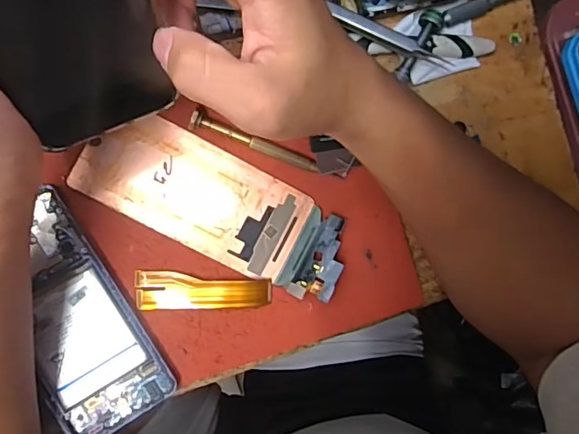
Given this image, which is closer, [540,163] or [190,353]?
[190,353]

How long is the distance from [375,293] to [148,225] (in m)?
0.165

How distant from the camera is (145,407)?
317mm

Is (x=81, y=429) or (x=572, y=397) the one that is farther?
(x=81, y=429)

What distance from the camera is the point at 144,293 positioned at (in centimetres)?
32.4

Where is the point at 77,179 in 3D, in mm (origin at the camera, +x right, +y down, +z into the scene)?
(-140, -24, 319)

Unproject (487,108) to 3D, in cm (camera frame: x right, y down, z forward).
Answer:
(14.8, -8.1, 36.3)

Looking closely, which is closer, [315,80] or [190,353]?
[315,80]

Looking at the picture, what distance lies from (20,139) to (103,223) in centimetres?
14.0

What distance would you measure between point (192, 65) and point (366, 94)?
0.086 meters

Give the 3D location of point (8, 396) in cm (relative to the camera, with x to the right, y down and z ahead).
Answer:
(-14.6, 9.4, 25.3)

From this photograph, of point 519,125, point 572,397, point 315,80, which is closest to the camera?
point 315,80

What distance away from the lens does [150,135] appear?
0.325 metres

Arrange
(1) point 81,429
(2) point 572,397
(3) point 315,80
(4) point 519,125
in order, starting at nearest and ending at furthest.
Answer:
1. (3) point 315,80
2. (2) point 572,397
3. (1) point 81,429
4. (4) point 519,125

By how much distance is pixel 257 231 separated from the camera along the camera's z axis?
0.335 meters

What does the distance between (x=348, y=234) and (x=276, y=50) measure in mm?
172

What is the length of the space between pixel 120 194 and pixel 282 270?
12.0cm

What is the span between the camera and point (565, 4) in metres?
0.407

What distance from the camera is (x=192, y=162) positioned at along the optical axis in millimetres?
329

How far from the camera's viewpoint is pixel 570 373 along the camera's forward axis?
28.0cm

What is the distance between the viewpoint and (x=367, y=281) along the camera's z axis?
1.134 ft

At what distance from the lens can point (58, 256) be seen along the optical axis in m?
0.312

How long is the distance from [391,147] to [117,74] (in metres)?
0.144
